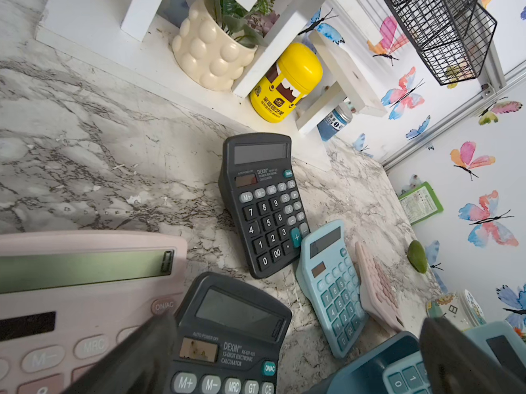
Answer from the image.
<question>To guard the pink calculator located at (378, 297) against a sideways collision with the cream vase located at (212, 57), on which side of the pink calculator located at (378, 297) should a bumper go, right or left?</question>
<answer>left</answer>
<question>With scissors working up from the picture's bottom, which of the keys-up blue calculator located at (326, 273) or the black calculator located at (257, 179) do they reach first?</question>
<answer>the keys-up blue calculator</answer>
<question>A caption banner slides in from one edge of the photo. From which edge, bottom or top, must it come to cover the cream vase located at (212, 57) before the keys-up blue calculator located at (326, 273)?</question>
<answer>top</answer>
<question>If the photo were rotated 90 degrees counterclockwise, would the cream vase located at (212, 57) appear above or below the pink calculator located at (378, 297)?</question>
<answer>below</answer>
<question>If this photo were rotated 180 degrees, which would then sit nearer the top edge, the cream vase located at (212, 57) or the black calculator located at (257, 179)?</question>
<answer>the black calculator</answer>
